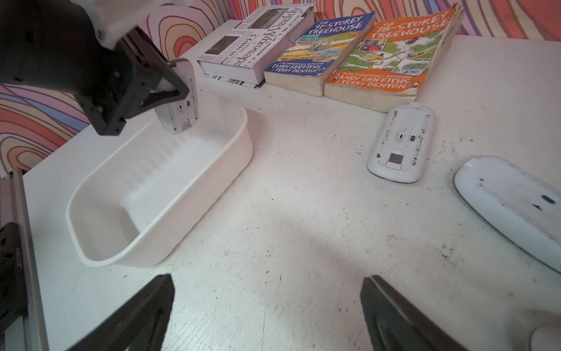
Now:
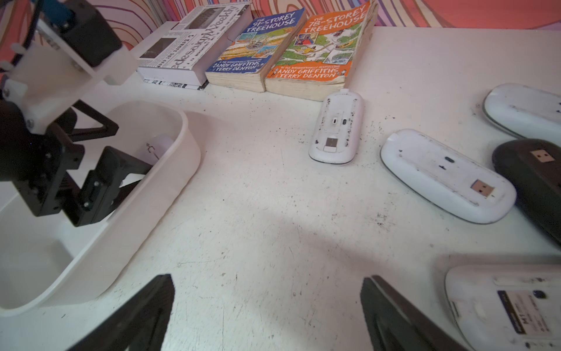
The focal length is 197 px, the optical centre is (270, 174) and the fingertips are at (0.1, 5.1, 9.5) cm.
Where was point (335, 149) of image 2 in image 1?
[399, 166]
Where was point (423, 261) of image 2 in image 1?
[498, 310]
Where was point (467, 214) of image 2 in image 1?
out of view
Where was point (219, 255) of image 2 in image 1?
[264, 253]
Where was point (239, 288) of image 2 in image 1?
[282, 289]
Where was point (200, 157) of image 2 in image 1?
[251, 153]
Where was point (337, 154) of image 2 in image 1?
[401, 172]
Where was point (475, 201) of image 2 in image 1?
out of view
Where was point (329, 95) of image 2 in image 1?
[395, 107]
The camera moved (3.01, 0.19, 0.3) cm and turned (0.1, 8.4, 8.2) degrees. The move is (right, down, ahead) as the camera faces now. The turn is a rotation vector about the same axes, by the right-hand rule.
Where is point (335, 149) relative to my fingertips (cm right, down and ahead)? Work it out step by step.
In image 1: (399, 166)
Lens distortion: small
With the camera's turn undone = (399, 166) rotated by (-0.1, -8.4, -8.2) degrees = (359, 152)
Disparity in x = 359 − 335 = 24 px
Pixels from centre = 359 − 270 = 89 px
Depth = (focal length × move right − pixels from centre × move ahead) / disparity = (197 × 3.01 − 89 × 0.3) / 24 = (592.97 − 26.7) / 24 = 566.27 / 24 = 23.6 cm
Right of the camera ≈ 7.7 cm
Down from the camera ≈ -2.8 cm
From the fingertips = (right, down, depth) − fingertips = (7.7, -2.8, 23.6) − (0.1, 5.1, 9.5) = (7.6, -7.9, 14.1) cm
If I closed now, would that point be between the fingertips? no
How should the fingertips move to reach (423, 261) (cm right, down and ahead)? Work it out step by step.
In image 1: (498, 310)
Lens distortion: small
With the camera's turn undone = (498, 310) rotated by (-0.1, -8.4, -8.2) degrees = (454, 264)
Disparity in x = 454 − 423 = 31 px
Pixels from centre = 454 − 270 = 184 px
Depth = (focal length × move right − pixels from centre × move ahead) / disparity = (197 × 3.01 − 184 × 0.3) / 31 = (592.97 − 55.2) / 31 = 537.77 / 31 = 17.3 cm
Right of the camera ≈ 13.5 cm
Down from the camera ≈ 7.2 cm
From the fingertips = (right, down, depth) − fingertips = (13.5, 7.2, 17.3) − (0.1, 5.1, 9.5) = (13.4, 2.1, 7.8) cm
If I closed now, would that point be between the fingertips? no
